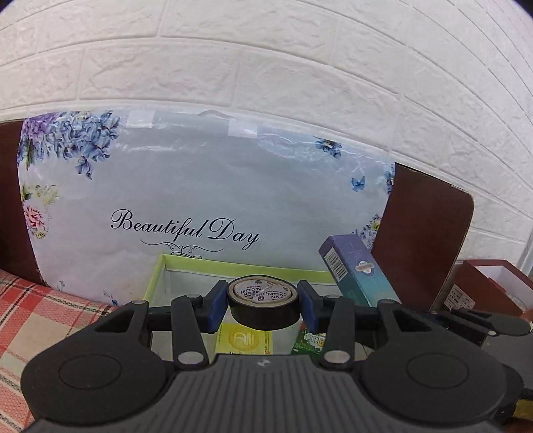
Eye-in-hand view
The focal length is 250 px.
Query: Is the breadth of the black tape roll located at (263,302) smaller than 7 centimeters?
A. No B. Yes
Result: B.
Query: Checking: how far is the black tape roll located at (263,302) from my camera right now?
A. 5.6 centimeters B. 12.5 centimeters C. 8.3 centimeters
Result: B.
